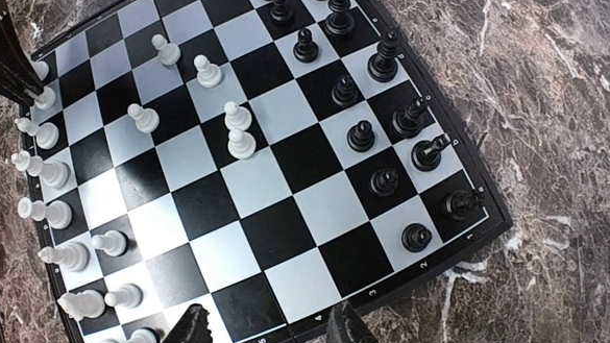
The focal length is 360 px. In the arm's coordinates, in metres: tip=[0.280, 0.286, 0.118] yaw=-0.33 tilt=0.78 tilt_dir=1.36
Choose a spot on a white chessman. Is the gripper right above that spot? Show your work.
White chessman: pixel (55, 214)
Spot straight below the gripper: (289, 292)
Error right in the image: about -0.149 m
Error up in the image: about 0.039 m
Image right, in the arm's axes = (cos(yaw), sin(yaw)) = (cos(-0.33), sin(-0.33)) = (0.946, -0.324)
Image up, in the arm's axes = (-sin(yaw), cos(yaw)) = (0.324, 0.946)
Move = error right * image right + error up * image up = -0.149 * (0.946, -0.324) + 0.039 * (0.324, 0.946) = (-0.128, 0.085) m
New position = tip + move = (0.280, 0.286) + (-0.128, 0.085) = (0.152, 0.371) m
Length of the move = sqrt((-0.128)^2 + 0.085^2) = 0.154 m
Lined up (within 0.02 m)? 0.154 >= 0.02, so no
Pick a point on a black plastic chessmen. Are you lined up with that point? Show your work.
Black plastic chessmen: pixel (383, 66)
Spot straight below the gripper: (289, 292)
Error right in the image: about 0.059 m
Error up in the image: about 0.125 m
Image right, in the arm's axes = (cos(yaw), sin(yaw)) = (cos(-0.33), sin(-0.33)) = (0.946, -0.324)
Image up, in the arm's axes = (-sin(yaw), cos(yaw)) = (0.324, 0.946)
Move = error right * image right + error up * image up = 0.059 * (0.946, -0.324) + 0.125 * (0.324, 0.946) = (0.096, 0.099) m
New position = tip + move = (0.280, 0.286) + (0.096, 0.099) = (0.376, 0.385) m
Length of the move = sqrt(0.096^2 + 0.099^2) = 0.138 m
Lined up (within 0.02 m)? 0.138 >= 0.02, so no
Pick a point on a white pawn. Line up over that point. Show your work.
White pawn: pixel (209, 73)
Spot straight below the gripper: (289, 292)
Error right in the image: about -0.046 m
Error up in the image: about 0.128 m
Image right, in the arm's axes = (cos(yaw), sin(yaw)) = (cos(-0.33), sin(-0.33)) = (0.946, -0.324)
Image up, in the arm's axes = (-sin(yaw), cos(yaw)) = (0.324, 0.946)
Move = error right * image right + error up * image up = -0.046 * (0.946, -0.324) + 0.128 * (0.324, 0.946) = (-0.002, 0.136) m
New position = tip + move = (0.280, 0.286) + (-0.002, 0.136) = (0.278, 0.422) m
Length of the move = sqrt((-0.002)^2 + 0.136^2) = 0.136 m
Lined up before the move (within 0.02 m)? 0.136 >= 0.02, so no
